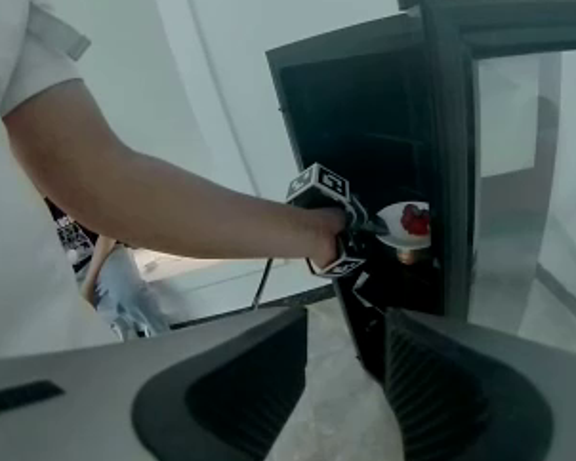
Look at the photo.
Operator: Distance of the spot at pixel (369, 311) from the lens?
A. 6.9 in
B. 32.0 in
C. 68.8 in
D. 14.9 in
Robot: B. 32.0 in
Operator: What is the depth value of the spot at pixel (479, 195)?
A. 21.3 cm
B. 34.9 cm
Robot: A. 21.3 cm
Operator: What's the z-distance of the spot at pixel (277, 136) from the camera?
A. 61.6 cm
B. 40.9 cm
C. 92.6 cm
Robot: C. 92.6 cm
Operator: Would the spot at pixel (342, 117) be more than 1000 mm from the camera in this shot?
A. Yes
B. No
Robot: B. No
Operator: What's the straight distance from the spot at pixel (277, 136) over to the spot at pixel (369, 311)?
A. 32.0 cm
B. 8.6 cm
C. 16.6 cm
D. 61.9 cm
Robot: D. 61.9 cm
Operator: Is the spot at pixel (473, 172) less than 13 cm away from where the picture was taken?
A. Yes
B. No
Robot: B. No
